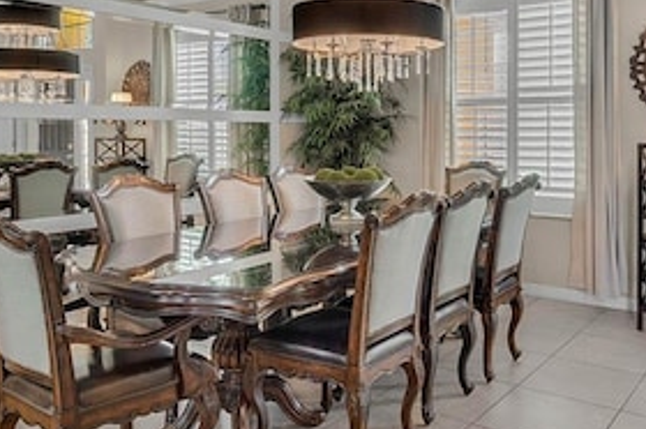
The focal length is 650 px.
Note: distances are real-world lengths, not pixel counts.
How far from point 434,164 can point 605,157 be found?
1405mm

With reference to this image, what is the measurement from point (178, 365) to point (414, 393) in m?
0.96

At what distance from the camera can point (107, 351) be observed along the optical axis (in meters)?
2.46

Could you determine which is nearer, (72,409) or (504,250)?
(72,409)

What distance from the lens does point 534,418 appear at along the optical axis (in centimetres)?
293

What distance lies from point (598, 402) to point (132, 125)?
3.33 m

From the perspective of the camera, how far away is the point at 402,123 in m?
5.66

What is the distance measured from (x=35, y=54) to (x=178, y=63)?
118cm

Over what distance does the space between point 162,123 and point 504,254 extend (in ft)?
8.52

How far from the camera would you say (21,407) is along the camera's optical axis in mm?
2275

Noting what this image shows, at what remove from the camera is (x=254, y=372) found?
2.66 metres

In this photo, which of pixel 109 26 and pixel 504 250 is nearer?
pixel 504 250

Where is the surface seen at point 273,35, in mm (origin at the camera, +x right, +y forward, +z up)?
(-404, 5444, 1535)

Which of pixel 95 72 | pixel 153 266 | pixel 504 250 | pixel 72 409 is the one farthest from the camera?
pixel 95 72

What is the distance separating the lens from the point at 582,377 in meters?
3.38

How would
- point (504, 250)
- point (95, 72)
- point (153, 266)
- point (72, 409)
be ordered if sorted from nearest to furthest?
point (72, 409) < point (153, 266) < point (504, 250) < point (95, 72)

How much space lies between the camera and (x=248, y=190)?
4.11 m

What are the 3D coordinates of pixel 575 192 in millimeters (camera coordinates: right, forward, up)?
(1909, 4711, 173)

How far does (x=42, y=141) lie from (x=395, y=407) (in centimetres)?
259

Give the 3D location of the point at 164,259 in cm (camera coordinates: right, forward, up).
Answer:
(-63, 280, -17)

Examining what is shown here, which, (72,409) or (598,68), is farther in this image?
(598,68)

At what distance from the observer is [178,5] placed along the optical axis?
495 cm

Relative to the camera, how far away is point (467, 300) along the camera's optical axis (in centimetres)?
321
